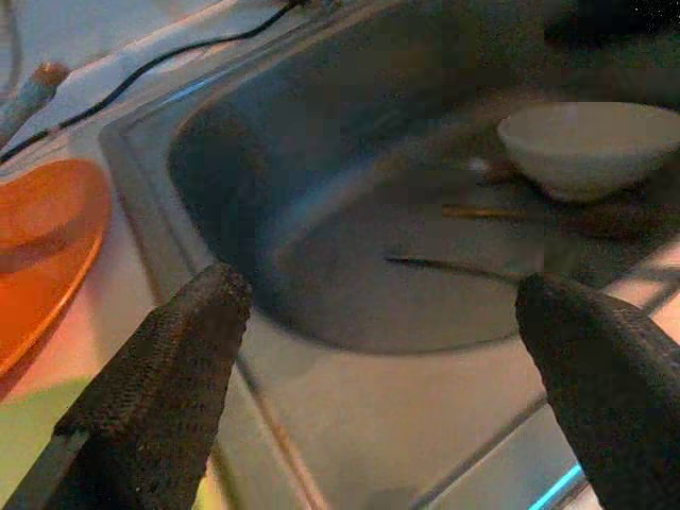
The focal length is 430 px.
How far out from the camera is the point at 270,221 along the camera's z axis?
0.452m

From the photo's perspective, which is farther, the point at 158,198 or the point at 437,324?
the point at 437,324

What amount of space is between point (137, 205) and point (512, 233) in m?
0.341

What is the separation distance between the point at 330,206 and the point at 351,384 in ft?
1.172

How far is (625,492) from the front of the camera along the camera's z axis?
2.61 inches

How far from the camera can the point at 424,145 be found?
52.9 cm

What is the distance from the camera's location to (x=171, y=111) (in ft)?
1.233

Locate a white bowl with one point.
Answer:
(578, 159)

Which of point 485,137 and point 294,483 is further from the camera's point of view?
point 485,137

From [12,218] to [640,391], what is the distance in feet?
1.175

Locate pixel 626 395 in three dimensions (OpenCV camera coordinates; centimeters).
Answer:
(4.3, 2.1, 6.6)

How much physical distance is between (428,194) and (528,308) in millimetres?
402

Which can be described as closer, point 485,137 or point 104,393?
point 104,393

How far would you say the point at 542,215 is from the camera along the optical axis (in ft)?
1.430

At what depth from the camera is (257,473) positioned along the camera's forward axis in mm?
140

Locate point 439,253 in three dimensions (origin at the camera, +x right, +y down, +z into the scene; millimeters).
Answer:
(96, -3, 436)

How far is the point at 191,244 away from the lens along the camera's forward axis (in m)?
0.239

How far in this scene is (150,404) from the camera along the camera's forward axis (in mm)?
61
